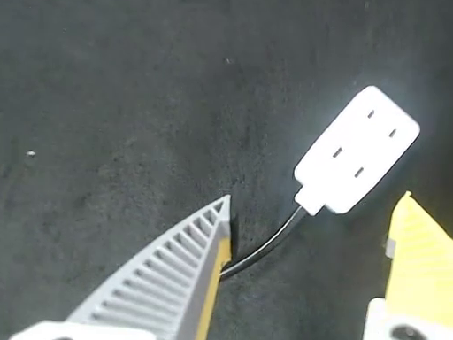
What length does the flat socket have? It's about 5.8 cm long.
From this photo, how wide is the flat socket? My estimate is 3.0 cm.
